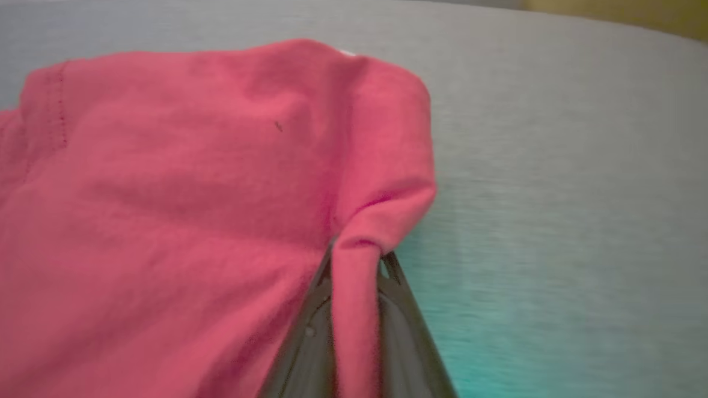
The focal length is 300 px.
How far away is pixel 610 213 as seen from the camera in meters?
0.141

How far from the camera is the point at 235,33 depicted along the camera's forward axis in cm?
21.4

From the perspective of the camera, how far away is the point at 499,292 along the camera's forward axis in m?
0.118

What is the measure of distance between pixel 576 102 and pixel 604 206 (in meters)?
0.079

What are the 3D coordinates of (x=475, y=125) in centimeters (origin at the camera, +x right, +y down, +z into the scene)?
(6.9, -4.1, 17.0)

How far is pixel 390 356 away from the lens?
0.060 metres

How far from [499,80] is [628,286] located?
0.456ft

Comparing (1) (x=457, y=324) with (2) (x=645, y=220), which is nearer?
(1) (x=457, y=324)

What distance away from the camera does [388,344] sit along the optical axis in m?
0.063

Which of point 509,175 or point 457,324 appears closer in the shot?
point 457,324

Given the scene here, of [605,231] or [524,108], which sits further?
[524,108]

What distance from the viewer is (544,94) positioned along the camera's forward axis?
0.623 feet

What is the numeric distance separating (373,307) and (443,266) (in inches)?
2.37

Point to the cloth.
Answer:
(180, 189)

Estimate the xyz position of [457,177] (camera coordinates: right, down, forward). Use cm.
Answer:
(5.2, -1.0, 14.8)

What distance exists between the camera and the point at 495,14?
25.8cm

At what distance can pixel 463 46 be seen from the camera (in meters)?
0.219

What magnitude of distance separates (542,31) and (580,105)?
3.90 inches
